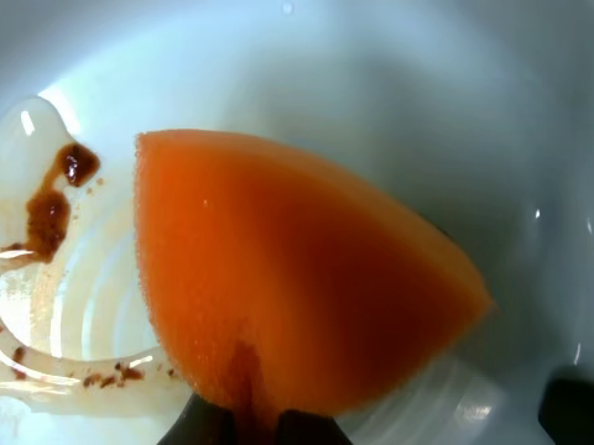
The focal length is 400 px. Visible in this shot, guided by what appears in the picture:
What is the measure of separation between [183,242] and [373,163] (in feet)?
0.160

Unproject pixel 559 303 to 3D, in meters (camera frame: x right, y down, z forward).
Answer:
(0.068, 0.021, 0.110)

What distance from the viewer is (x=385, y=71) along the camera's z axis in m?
0.093

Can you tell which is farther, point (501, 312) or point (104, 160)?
point (501, 312)

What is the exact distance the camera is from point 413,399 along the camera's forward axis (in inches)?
4.46

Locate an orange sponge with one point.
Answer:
(295, 297)

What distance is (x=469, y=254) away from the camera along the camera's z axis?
0.109 metres

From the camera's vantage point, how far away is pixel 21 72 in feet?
0.266

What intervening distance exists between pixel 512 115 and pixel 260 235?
0.065 m

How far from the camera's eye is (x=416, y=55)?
0.092 metres

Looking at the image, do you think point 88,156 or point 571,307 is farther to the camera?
point 571,307

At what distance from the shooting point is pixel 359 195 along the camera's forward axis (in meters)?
0.097

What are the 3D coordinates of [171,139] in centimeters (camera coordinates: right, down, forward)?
(-2.9, -1.9, 9.1)

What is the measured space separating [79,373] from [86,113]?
65 millimetres

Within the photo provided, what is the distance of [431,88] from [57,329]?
10.7cm

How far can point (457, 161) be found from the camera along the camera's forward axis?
101mm

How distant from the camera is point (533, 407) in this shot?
0.115 meters
